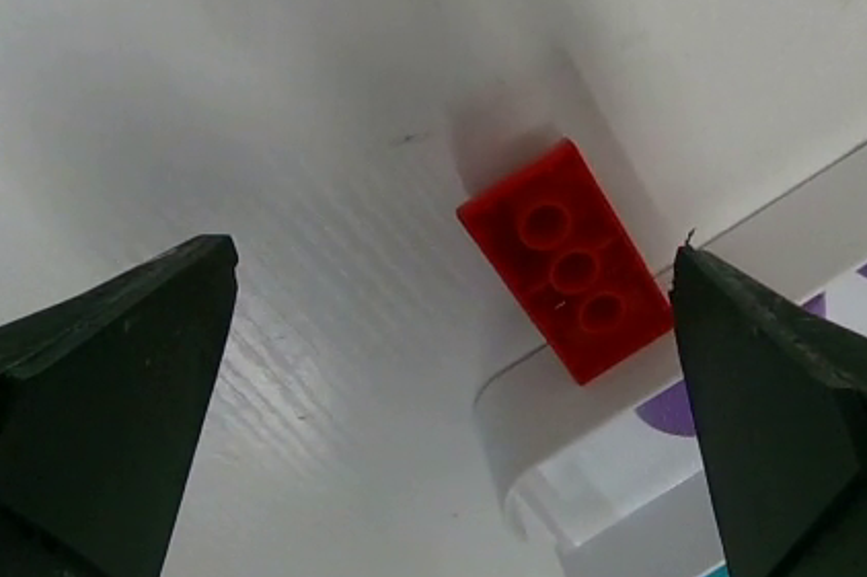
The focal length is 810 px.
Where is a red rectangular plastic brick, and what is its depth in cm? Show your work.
Position in the image: (547, 226)
Edge pixels: (516, 299), (623, 230)
Span in pixels = √((623 − 516)² + (299 − 230)²) = 127 px
Real span ≈ 3.2 cm
Depth = focal length × real span / span in pixels = 810 × 3.2 / 127 = 20.4 cm
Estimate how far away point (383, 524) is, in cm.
24.9
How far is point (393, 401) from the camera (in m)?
0.231
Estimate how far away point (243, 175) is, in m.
0.194
